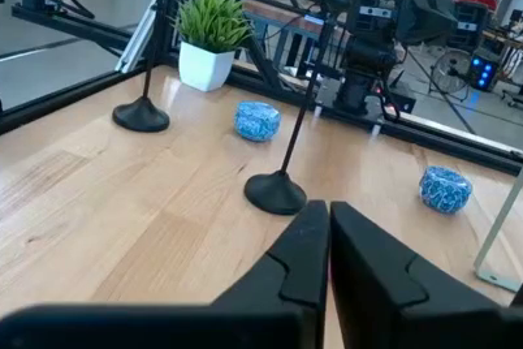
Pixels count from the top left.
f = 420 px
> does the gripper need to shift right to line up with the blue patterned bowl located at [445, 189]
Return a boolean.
true
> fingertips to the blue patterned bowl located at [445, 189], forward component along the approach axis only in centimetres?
The gripper's remaining advance to be level with the blue patterned bowl located at [445, 189] is 37.1 centimeters.
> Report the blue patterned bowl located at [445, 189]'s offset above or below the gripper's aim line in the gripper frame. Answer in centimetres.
The gripper's vertical error to the blue patterned bowl located at [445, 189], expressed in its own frame, is 17.6 centimeters down.
